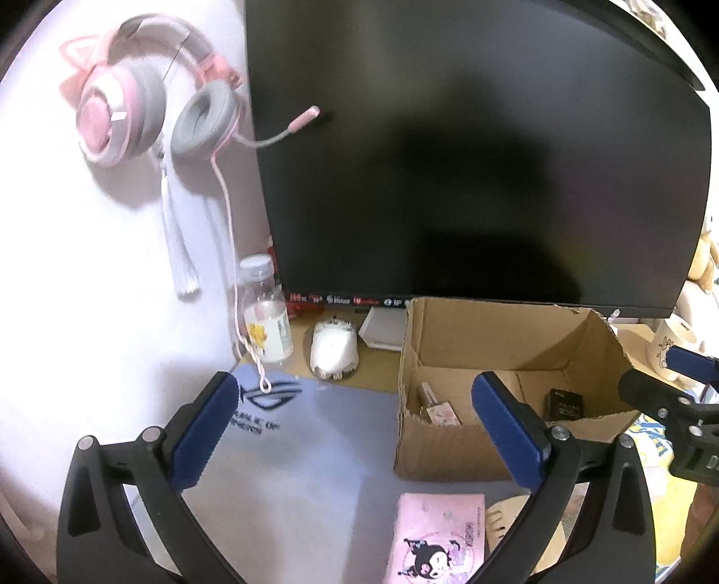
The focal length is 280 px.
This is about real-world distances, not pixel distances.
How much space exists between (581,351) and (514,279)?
0.468 feet

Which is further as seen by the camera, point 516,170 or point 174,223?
point 174,223

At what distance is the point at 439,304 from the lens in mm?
278

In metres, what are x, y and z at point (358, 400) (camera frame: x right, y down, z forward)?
(0.004, 0.121, 0.301)

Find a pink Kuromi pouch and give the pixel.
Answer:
(438, 539)

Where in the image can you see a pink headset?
(135, 108)

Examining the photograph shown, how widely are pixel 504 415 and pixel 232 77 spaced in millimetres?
416

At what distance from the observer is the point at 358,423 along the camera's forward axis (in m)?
0.272

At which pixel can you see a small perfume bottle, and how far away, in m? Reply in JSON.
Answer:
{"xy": [434, 404], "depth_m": 0.258}

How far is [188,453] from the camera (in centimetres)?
6.0

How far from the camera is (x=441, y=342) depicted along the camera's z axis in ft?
0.994

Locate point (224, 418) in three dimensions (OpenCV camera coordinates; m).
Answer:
(-0.048, 0.046, 0.087)

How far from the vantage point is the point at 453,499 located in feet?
0.500

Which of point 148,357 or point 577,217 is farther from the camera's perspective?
point 148,357

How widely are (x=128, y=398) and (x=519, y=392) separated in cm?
44.8

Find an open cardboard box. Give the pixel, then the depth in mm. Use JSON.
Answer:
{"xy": [450, 454], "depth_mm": 168}

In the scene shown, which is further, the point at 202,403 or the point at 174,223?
the point at 174,223

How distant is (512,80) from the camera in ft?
0.501

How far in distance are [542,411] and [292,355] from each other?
336mm

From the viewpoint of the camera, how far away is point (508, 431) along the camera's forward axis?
0.236 feet

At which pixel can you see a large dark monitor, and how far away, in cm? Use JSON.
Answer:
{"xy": [472, 157], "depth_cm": 20.4}

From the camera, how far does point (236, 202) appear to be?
0.388 meters
